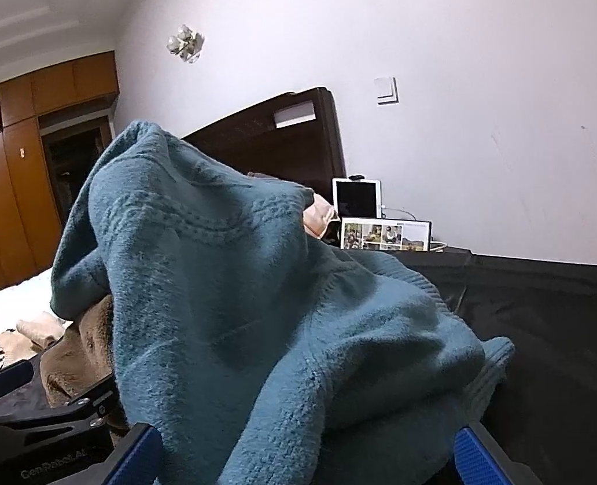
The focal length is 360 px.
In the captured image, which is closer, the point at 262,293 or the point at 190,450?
the point at 190,450

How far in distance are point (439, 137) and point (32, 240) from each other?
3.214 meters

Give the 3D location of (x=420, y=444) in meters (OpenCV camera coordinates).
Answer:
(0.068, 0.107, 0.162)

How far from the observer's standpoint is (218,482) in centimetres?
9.9

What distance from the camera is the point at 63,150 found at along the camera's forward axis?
3181 mm

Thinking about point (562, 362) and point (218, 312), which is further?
point (562, 362)

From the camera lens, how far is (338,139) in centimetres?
134.1

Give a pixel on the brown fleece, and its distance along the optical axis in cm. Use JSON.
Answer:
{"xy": [77, 355], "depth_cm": 20.1}

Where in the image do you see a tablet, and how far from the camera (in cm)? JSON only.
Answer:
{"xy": [358, 199], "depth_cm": 112.8}

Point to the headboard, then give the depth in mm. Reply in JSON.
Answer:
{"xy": [280, 147], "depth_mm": 1538}

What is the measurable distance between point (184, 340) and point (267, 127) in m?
1.541

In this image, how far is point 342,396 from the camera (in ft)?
0.528

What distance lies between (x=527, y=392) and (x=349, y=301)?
0.162 m

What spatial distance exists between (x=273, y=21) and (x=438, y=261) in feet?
4.677

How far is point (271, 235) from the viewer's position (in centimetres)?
24.6

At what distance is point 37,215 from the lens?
102.26 inches

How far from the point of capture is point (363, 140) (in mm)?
1262

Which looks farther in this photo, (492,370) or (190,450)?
(492,370)

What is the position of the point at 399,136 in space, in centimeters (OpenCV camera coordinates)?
(33.4, -37.3, 114.9)

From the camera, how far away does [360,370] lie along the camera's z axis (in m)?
0.167
